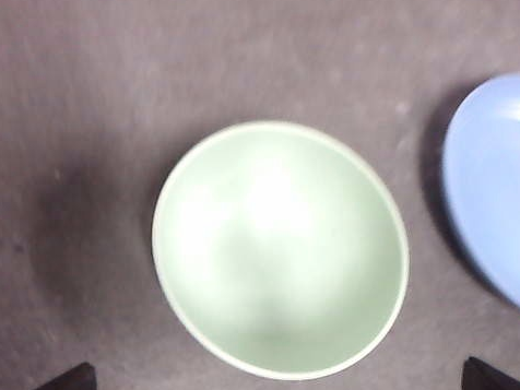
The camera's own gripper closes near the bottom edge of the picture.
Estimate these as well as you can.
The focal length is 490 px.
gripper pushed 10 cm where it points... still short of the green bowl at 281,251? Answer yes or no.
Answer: yes
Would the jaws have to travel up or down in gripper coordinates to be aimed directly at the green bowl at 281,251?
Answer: down
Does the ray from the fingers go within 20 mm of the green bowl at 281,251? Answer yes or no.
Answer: no
